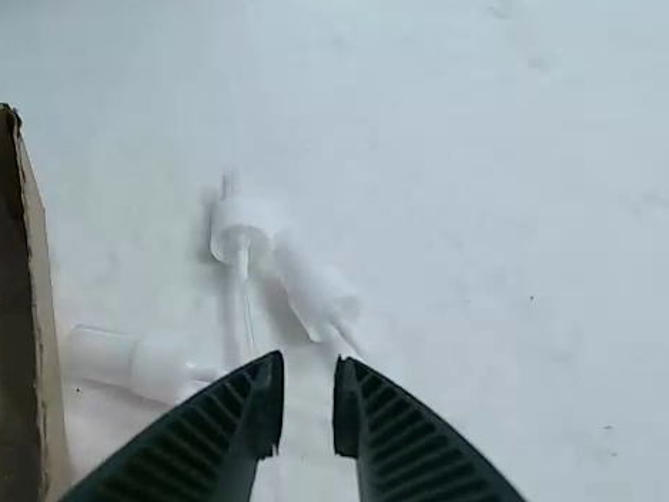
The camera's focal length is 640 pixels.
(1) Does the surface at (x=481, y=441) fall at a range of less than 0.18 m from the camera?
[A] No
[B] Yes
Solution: [A] No
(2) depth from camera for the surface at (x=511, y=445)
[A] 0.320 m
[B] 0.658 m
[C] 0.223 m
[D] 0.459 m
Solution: [C] 0.223 m
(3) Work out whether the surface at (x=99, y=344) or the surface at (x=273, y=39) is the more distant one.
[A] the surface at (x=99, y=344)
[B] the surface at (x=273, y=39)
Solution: [B] the surface at (x=273, y=39)
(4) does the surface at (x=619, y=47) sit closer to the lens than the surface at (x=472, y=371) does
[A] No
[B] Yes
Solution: [A] No
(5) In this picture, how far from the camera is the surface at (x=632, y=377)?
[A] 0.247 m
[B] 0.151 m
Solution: [A] 0.247 m
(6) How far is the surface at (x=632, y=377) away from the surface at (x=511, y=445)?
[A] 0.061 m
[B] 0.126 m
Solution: [A] 0.061 m
